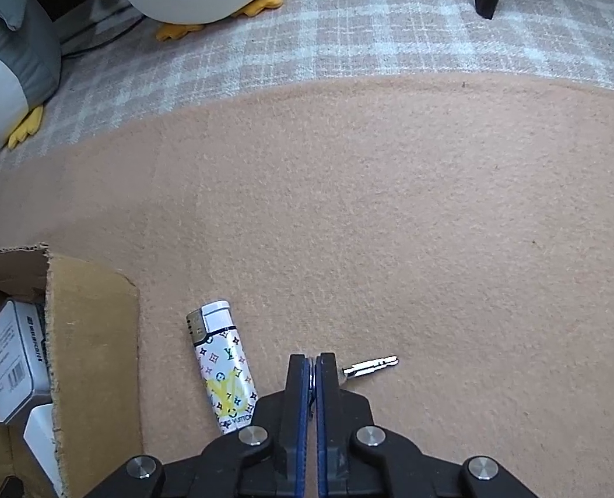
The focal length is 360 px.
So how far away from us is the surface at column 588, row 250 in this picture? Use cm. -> 13.3 cm
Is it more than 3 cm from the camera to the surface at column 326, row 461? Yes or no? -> yes
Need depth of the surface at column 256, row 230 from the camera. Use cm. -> 17.4 cm
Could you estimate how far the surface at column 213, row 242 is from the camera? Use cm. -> 17.8 cm
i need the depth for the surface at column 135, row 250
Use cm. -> 19.0 cm
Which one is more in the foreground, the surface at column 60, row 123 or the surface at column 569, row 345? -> the surface at column 569, row 345
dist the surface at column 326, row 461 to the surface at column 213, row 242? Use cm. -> 13.0 cm
